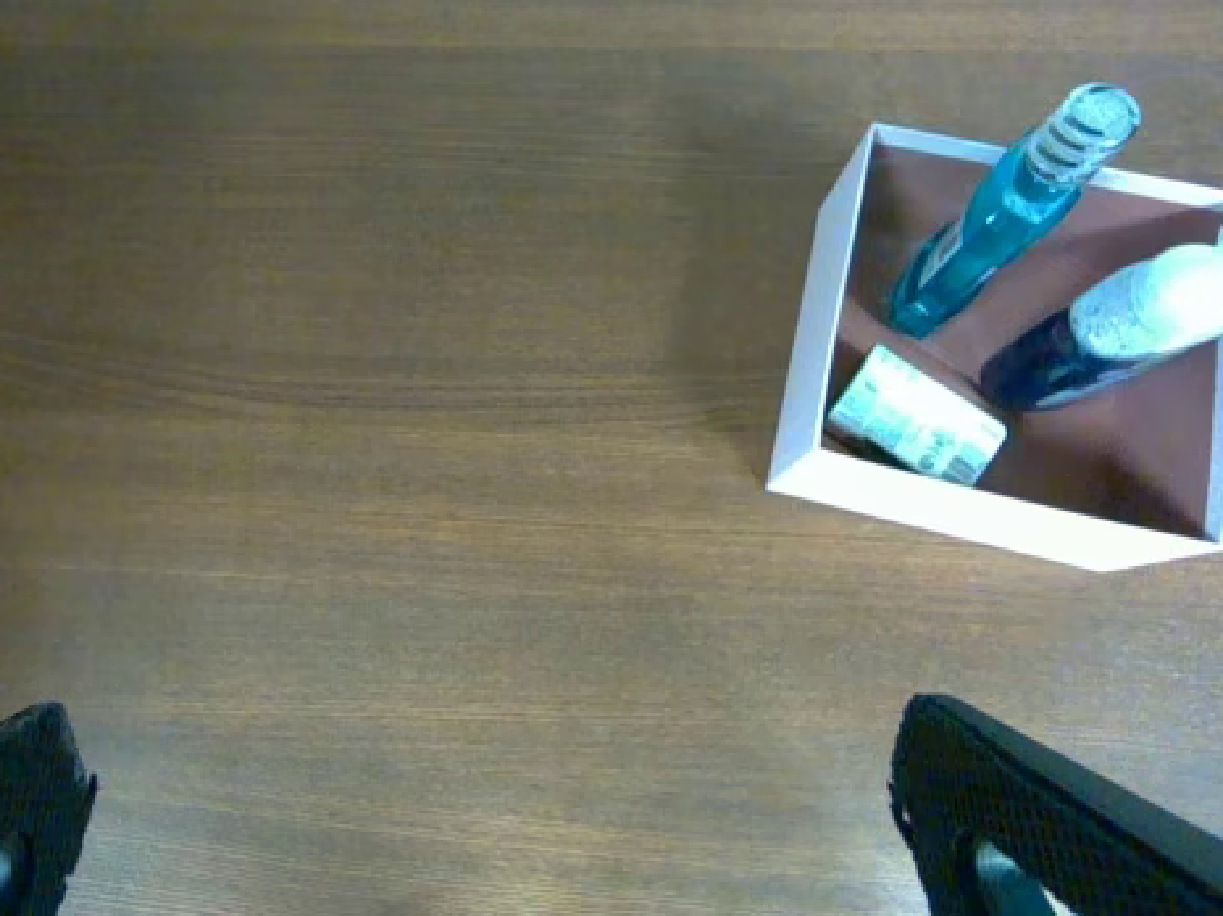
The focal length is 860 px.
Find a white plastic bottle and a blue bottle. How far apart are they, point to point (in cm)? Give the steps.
White plastic bottle: at (1166, 306), depth ~ 39.2 cm
Blue bottle: at (1027, 196), depth ~ 39.8 cm
Gap across the image ~ 8.1 cm
Depth gap = 39.8 - 39.2 = 0.6 cm
Distance = sqrt(gap across the image**2 + depth gap**2) = sqrt(8.1**2 + 0.6**2) = 8.1 cm
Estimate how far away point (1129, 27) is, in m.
0.57
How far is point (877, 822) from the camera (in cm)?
45.4
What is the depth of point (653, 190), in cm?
56.1
